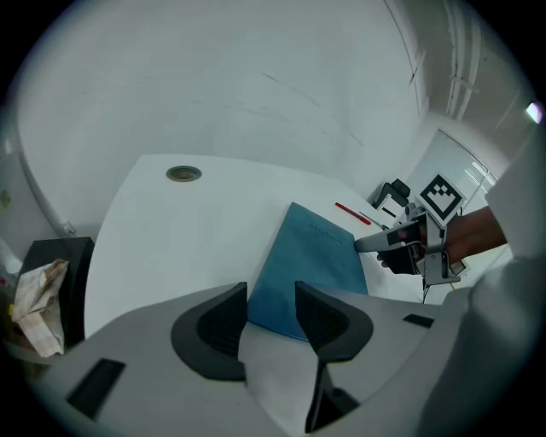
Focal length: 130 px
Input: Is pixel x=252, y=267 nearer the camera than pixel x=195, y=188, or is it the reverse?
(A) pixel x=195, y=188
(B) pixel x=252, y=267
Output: (B)
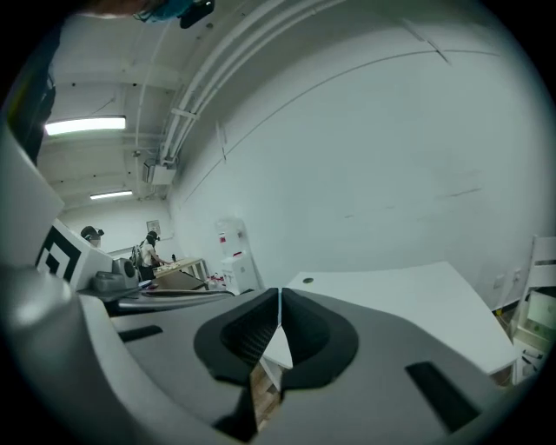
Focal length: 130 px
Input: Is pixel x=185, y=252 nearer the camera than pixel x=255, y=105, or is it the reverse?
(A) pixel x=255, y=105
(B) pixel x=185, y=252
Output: (A)
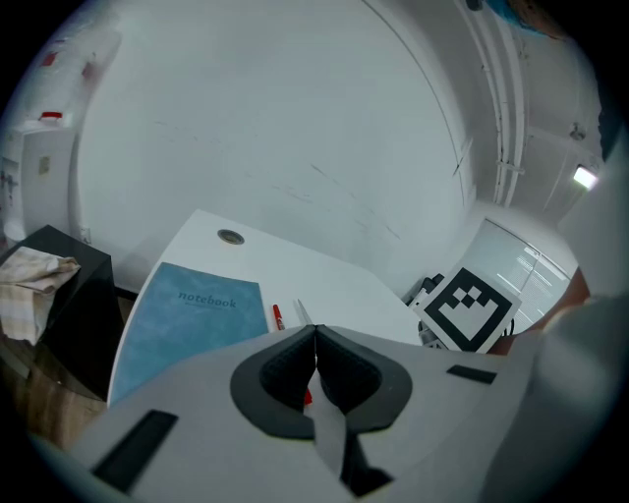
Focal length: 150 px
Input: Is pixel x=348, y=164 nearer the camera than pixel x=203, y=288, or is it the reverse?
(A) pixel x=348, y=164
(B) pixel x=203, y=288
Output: (B)
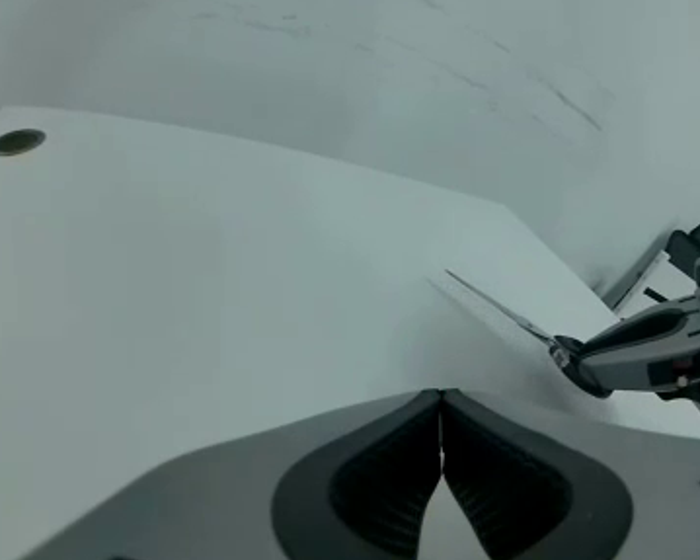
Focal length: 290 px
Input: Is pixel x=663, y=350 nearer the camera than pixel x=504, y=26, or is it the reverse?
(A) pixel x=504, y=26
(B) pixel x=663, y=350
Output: (B)
